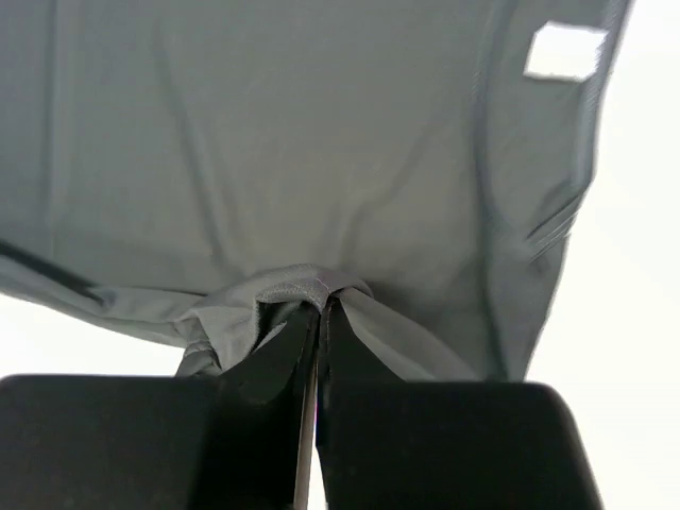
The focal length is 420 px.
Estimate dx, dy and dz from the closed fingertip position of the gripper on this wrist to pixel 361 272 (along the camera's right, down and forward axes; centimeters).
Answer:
(2.0, -0.9, 10.0)

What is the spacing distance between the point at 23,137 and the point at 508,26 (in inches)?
11.75

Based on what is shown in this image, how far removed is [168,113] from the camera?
0.25 metres

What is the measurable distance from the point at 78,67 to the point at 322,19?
15.3 centimetres

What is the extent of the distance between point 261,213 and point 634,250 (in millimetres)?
212

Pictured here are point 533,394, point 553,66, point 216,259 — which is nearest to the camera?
point 533,394

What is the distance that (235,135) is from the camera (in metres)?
0.25

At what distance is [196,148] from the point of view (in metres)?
0.25

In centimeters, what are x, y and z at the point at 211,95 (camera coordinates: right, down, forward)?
(-7.5, -9.7, 24.5)

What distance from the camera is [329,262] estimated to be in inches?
9.88

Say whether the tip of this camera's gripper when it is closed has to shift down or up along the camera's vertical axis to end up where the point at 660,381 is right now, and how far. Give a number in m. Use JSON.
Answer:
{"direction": "down", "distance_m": 0.053}

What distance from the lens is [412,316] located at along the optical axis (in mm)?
248

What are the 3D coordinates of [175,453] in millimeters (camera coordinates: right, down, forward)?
(-12, 14, 30)

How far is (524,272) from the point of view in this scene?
23.4 cm

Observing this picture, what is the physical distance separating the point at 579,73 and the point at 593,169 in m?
0.05

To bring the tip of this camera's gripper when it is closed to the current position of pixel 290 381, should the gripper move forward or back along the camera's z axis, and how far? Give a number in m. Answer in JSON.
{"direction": "back", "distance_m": 0.074}

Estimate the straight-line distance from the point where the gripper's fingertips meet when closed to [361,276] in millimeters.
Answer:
103

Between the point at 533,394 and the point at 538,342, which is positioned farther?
the point at 538,342

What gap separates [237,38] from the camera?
23.8cm

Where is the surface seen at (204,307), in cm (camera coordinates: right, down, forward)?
(-8.1, 2.9, 25.0)

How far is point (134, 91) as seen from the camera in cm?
25.1

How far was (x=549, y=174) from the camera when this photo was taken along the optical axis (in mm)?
224

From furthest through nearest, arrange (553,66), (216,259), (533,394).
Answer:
(216,259) → (553,66) → (533,394)

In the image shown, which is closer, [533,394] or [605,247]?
[533,394]

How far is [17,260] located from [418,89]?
28.2cm

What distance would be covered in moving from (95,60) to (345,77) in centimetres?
15.4
